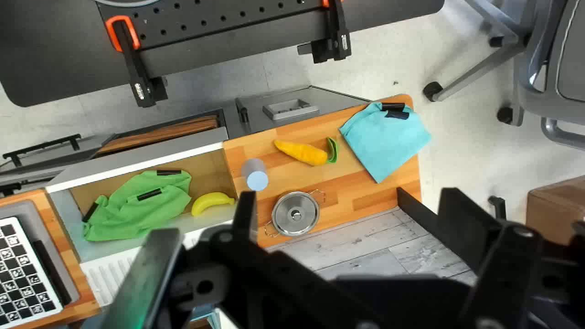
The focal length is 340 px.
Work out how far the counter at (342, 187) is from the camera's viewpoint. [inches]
It's about 28.1 inches away.

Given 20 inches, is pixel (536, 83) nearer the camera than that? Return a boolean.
false

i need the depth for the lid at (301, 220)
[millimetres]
Looks like 710 millimetres.

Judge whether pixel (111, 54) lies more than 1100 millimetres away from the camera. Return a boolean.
false

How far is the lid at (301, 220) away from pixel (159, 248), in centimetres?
approx 61.6 centimetres

